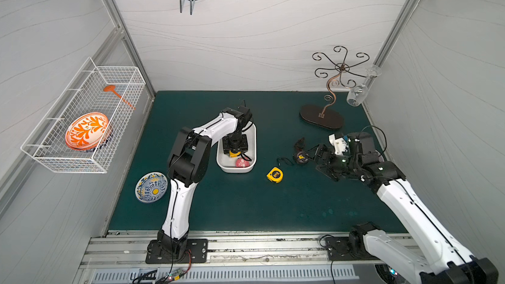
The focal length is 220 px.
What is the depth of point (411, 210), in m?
0.474
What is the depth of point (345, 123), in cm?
109.6
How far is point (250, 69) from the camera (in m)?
1.140
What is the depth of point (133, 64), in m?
1.068
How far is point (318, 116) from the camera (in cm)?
110.9
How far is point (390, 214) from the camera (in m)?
0.515
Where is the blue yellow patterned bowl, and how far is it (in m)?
(153, 185), 0.884 m
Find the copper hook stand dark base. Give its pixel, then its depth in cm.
(326, 115), 111.0 cm
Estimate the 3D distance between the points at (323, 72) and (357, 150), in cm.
35.3
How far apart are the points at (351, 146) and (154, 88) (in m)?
1.045
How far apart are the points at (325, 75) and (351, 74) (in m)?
0.112
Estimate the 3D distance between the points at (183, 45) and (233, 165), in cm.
60.0
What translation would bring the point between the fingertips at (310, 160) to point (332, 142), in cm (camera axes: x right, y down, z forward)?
6.7, -6.8, -3.1
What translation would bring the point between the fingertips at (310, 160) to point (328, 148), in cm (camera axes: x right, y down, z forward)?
3.4, -5.7, -8.2
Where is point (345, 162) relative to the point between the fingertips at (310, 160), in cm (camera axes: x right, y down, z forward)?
7.0, -2.3, -12.7
